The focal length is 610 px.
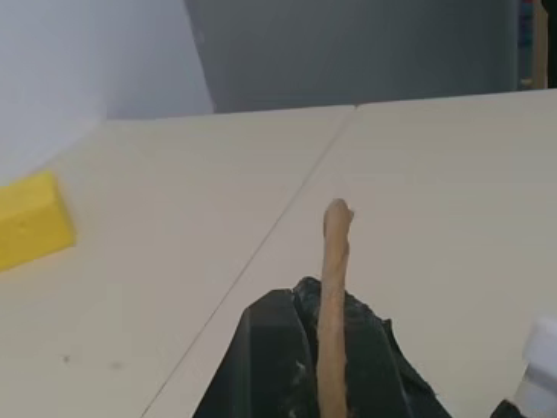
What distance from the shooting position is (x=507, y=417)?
0.179 m

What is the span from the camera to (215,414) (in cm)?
6.5

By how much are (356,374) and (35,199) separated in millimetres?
587

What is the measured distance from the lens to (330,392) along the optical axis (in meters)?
0.064

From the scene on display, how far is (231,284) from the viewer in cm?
47.2

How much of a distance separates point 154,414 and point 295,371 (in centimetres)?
32.6

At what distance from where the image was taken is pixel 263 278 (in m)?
0.470

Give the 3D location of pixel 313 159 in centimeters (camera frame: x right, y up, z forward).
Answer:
(3.7, 5.2, 64.9)

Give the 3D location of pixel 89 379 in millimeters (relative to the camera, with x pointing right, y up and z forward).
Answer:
(-130, -117, 407)

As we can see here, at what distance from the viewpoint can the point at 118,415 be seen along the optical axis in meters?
0.370

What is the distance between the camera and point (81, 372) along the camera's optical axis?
416 millimetres

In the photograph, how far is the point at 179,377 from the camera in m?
0.389

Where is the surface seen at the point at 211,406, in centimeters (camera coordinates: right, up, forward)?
(-0.7, -2.2, 6.7)

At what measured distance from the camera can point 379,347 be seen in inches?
2.80
